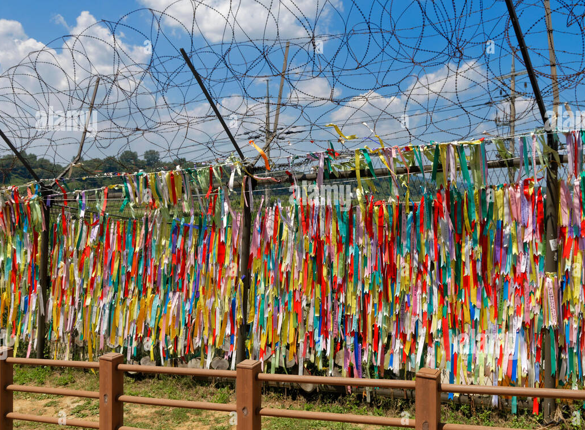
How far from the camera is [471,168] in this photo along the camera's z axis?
4018 millimetres

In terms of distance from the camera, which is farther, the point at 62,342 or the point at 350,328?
the point at 62,342

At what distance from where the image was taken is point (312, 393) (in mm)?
4660

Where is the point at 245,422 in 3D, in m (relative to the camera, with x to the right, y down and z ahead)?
(-0.27, 1.20, 2.97)

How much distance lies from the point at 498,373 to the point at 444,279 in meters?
0.83

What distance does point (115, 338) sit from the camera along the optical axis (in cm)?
562

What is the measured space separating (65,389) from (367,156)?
9.36 feet

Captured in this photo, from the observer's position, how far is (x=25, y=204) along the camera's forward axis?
6.35 meters

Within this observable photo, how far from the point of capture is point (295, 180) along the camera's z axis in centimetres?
472

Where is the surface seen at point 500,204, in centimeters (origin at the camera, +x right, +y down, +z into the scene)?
(161, -8, 393)

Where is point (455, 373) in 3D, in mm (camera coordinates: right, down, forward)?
(1290, 1260, 4012)

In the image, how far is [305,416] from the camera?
289 cm

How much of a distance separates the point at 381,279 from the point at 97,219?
3312 mm

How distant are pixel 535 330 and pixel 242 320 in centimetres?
251

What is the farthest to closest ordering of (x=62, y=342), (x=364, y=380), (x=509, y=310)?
(x=62, y=342)
(x=509, y=310)
(x=364, y=380)

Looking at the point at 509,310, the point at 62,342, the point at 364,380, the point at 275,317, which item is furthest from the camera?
the point at 62,342

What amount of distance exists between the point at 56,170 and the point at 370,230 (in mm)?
4132

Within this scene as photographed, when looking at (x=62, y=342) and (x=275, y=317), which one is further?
(x=62, y=342)

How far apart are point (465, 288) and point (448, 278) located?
15cm

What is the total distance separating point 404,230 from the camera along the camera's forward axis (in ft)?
13.9

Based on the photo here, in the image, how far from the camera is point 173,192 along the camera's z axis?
5255mm

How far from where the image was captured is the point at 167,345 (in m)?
5.27

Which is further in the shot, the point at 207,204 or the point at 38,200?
the point at 38,200
